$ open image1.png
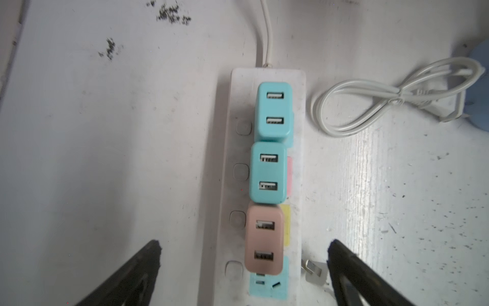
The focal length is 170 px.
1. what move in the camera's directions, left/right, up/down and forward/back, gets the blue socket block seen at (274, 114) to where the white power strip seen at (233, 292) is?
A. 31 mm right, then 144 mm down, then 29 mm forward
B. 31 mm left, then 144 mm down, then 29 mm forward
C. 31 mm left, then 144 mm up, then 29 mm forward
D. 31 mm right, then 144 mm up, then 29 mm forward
B. 31 mm left, then 144 mm down, then 29 mm forward
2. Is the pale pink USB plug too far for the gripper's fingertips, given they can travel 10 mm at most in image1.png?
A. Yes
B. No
A. Yes
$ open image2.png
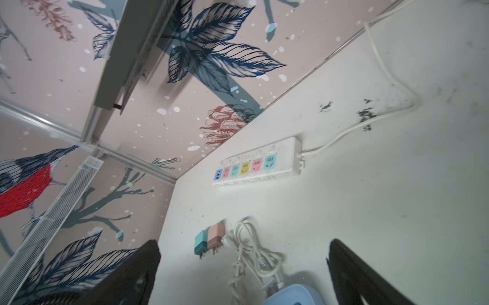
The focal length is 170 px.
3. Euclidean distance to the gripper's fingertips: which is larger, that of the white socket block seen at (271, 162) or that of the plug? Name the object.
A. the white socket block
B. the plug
B. the plug
